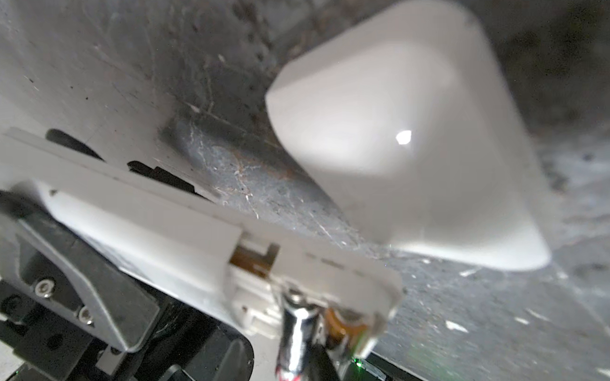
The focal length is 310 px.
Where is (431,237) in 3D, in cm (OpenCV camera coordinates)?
(2.6, 0.9, 6.8)

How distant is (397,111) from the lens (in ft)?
0.154

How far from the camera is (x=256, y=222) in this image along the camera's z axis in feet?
0.238

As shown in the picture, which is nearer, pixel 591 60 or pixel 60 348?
pixel 591 60

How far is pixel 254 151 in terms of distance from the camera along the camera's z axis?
0.362 ft

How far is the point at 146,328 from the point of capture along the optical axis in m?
0.132

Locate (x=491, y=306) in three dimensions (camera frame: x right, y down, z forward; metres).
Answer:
(0.061, 0.036, 0.112)

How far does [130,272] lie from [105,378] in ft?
0.224

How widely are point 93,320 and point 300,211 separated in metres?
0.090

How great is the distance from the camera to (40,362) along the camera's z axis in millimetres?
128

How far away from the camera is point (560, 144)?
51mm

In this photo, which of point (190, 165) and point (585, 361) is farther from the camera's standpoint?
point (190, 165)

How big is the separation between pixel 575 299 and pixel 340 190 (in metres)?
0.064

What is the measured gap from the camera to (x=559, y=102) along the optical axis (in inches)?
1.81

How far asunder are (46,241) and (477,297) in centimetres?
13.6

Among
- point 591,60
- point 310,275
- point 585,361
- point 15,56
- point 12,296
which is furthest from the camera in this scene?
point 15,56

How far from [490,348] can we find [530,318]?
0.175ft

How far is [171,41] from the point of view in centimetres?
8.1

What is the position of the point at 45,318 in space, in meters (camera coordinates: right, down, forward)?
(-0.116, 0.054, 0.133)

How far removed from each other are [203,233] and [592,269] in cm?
8.3

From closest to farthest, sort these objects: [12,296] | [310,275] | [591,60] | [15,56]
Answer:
[591,60] < [310,275] < [12,296] < [15,56]

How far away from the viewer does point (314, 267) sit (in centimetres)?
6.7

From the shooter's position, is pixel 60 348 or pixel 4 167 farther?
pixel 60 348
